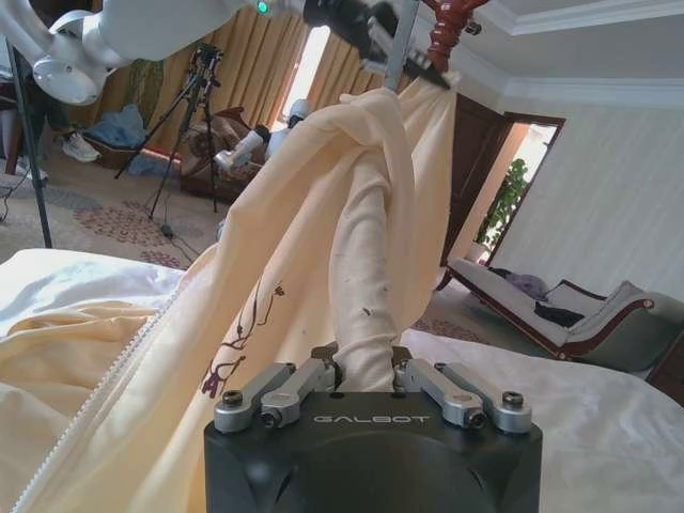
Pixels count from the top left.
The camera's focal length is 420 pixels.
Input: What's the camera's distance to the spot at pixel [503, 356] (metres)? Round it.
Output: approximately 1.13 metres
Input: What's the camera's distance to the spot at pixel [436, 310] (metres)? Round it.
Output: approximately 3.59 metres
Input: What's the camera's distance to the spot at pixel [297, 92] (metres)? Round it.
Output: approximately 4.78 metres
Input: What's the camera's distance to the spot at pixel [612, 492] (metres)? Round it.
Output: approximately 0.69 metres
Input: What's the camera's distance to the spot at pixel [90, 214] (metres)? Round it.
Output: approximately 2.56 metres
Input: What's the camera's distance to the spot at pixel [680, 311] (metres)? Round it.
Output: approximately 2.59 metres
